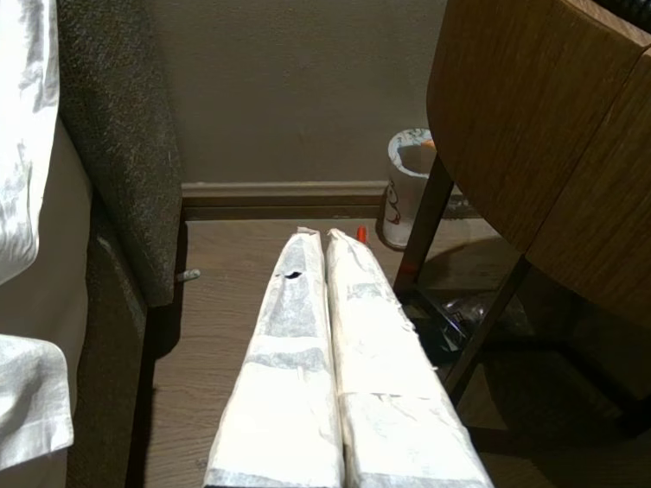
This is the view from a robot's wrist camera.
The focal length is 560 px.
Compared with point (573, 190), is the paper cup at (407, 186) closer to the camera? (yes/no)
No
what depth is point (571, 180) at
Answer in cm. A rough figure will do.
It's 33 cm away.
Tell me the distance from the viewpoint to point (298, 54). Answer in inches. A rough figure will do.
It's about 29 in away.
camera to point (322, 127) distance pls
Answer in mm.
It's roughly 844 mm from the lens.
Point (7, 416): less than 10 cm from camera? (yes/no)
No
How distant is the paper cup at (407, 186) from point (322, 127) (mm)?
Around 153 mm, point to point.
